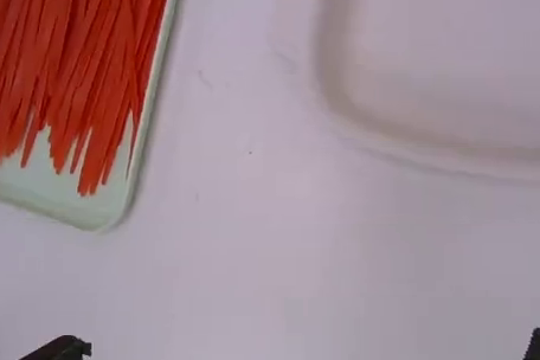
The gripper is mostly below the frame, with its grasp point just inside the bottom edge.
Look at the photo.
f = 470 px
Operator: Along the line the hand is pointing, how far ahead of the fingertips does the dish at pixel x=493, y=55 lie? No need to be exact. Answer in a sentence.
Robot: Looking down the gripper's axis, the fingertips are behind the dish at pixel x=493, y=55 by 9 inches.
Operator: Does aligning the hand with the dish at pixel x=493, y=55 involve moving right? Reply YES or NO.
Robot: YES
